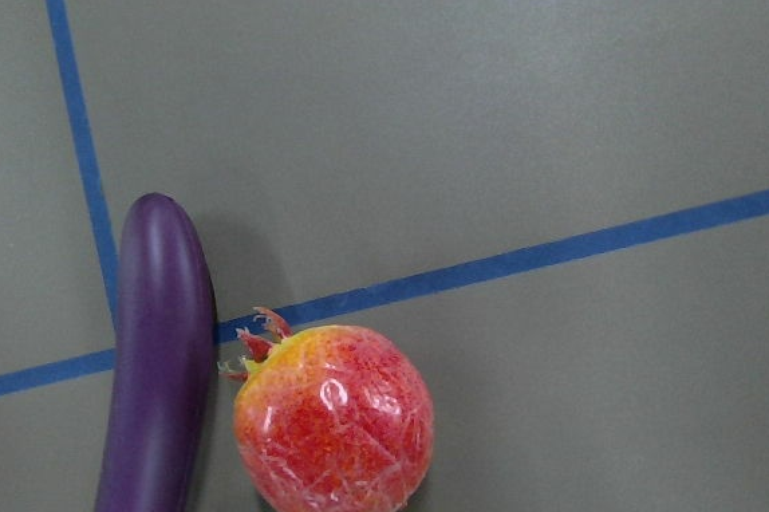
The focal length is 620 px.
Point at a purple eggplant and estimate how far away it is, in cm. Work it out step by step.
Position in the image: (165, 311)
Opposite edges: (109, 416), (200, 429)
Span in pixels = √((200 − 109)² + (429 − 416)²) = 92 px
Actual span ≈ 4.0 cm
Depth = focal length × actual span ÷ span in pixels = 620 × 4.0 ÷ 92 = 27.0 cm
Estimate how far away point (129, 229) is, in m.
0.275
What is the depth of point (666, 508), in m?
0.259
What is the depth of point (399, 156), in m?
0.282
